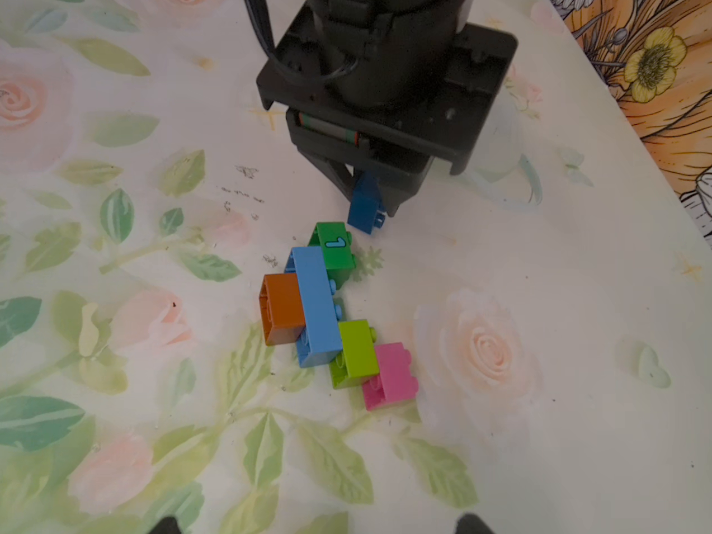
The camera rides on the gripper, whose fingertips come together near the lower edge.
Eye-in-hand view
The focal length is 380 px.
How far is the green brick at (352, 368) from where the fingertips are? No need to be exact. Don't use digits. Twelve centimetres
